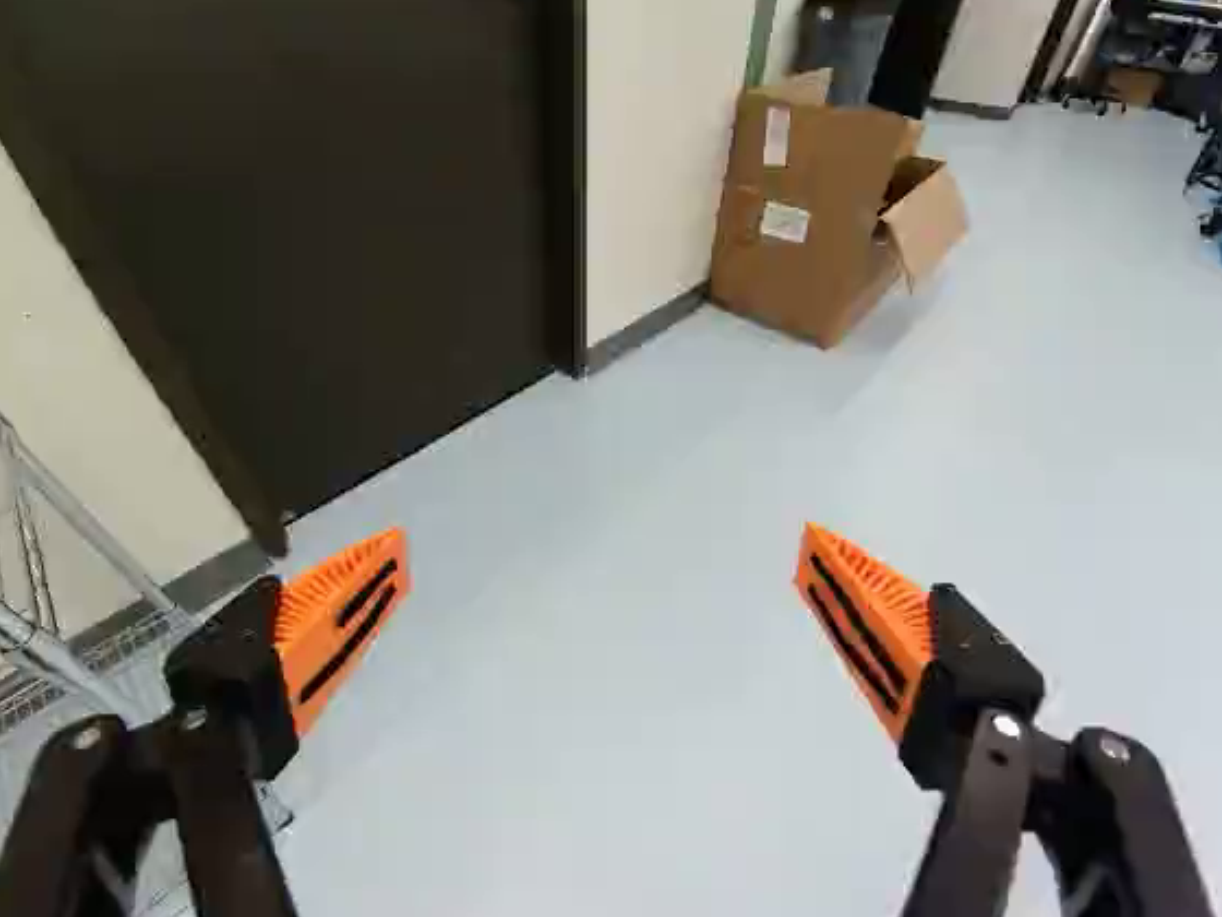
In camera coordinates, the cardboard box at <836, 212> has a depth of 1.47 metres.
Measured across, the cardboard box at <836, 212> comes to 0.73 metres.
